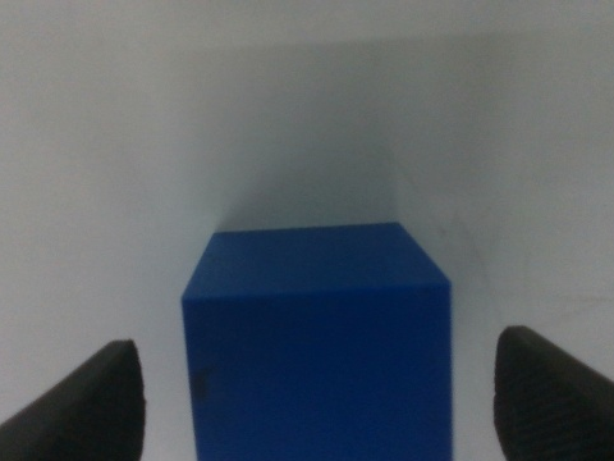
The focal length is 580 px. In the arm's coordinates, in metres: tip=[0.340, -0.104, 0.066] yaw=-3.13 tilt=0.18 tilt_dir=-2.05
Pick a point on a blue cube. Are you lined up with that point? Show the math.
Blue cube: pixel (319, 295)
Going straight down, the gripper lands at: (324, 381)
Offset right in the image ≈ -0.002 m
Offset up in the image ≈ 0.022 m
Image right, in the arm's axes = (cos(yaw), sin(yaw)) = (cos(-3.13), sin(-3.13)) = (-1.000, -0.012)
Image up, in the arm's axes = (-sin(yaw), cos(yaw)) = (0.012, -1.000)
Move = offset right × image right + offset up × image up = -0.002 × (-1.000, -0.012) + 0.022 × (0.012, -1.000) = (0.002, -0.022) m
Target = tip + move = (0.340, -0.104) + (0.002, -0.022) = (0.342, -0.126) m
Length of the move = √(0.002² + (-0.022)²) = 0.022 m
Lined up (within 0.02 m)? 0.022 ≥ 0.02, so no
